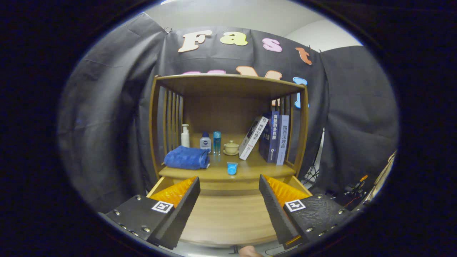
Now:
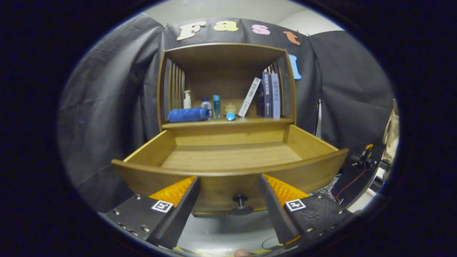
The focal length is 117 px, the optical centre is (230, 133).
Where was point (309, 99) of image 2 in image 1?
[314, 130]
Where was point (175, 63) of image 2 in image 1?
[171, 90]
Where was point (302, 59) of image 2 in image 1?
[312, 83]
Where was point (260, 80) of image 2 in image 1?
[268, 120]
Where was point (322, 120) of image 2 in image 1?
[323, 148]
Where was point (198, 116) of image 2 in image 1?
[197, 165]
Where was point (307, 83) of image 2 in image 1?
[315, 112]
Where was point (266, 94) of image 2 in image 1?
[272, 139]
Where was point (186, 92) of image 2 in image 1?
[184, 125]
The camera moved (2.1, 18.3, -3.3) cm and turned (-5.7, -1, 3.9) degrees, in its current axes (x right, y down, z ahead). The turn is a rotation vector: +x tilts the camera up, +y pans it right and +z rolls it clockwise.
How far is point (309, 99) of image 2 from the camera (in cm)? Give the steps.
In image 1: (314, 130)
Lens distortion: too large to triangulate
Depth ≈ 83.7 cm
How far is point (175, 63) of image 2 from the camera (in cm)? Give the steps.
In image 1: (171, 90)
Lens distortion: too large to triangulate
Depth ≈ 47.0 cm
